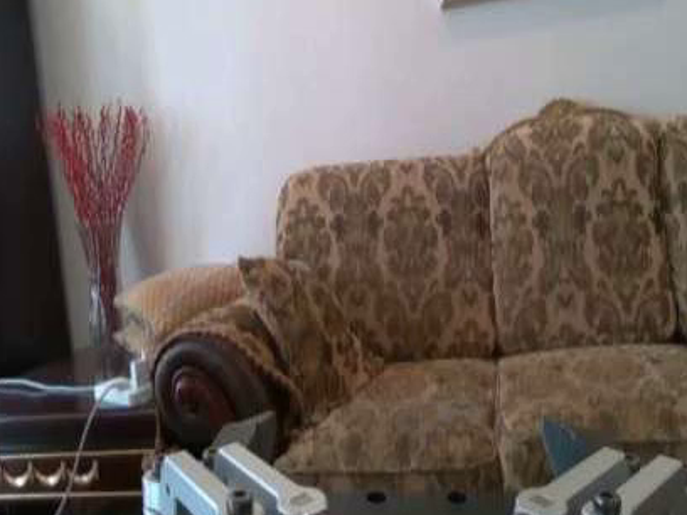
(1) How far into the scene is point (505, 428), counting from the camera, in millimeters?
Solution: ~1161 mm
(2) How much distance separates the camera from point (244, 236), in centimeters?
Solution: ~228.1 cm
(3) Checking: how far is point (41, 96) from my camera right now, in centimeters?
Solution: ~245.4 cm
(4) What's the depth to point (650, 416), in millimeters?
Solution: ~1072 mm
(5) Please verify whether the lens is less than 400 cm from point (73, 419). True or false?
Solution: True
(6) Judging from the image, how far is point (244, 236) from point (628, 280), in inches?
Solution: ~56.9 in
